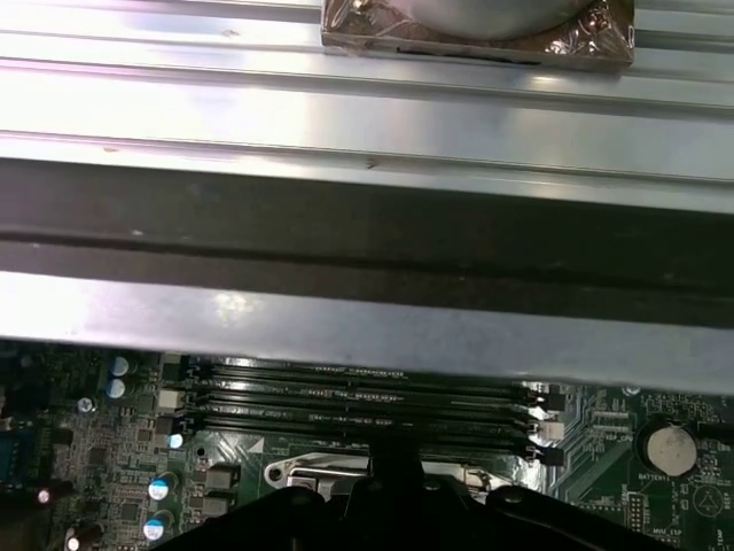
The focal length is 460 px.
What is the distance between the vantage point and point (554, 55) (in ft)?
0.748

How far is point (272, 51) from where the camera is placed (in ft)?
0.775

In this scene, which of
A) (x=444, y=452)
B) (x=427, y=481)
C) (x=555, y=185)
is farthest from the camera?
(x=555, y=185)

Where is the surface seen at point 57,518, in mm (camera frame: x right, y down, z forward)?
(-125, 97, 184)

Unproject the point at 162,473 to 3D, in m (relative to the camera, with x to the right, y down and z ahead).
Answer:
(-0.083, 0.079, 0.186)

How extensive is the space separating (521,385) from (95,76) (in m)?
0.257

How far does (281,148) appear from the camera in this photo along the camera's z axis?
23.1 cm

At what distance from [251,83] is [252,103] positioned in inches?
0.45

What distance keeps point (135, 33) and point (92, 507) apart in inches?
9.02

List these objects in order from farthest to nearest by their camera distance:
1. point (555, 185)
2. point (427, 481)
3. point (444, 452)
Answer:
point (555, 185), point (444, 452), point (427, 481)

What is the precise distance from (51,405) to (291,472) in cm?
10.6

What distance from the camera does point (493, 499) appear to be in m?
0.109

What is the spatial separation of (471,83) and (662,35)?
104 millimetres

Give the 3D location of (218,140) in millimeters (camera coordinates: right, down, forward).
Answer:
(-74, -71, 231)

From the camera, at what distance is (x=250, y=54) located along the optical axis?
23.6cm

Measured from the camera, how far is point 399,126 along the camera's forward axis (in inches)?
9.17

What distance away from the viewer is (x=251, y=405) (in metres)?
0.189

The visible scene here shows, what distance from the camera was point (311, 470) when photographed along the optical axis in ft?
0.601

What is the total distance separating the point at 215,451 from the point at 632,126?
9.99 inches

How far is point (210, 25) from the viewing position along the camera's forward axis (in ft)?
0.780

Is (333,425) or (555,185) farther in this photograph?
(555,185)

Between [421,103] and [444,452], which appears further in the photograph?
[421,103]

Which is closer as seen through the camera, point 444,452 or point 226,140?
point 444,452
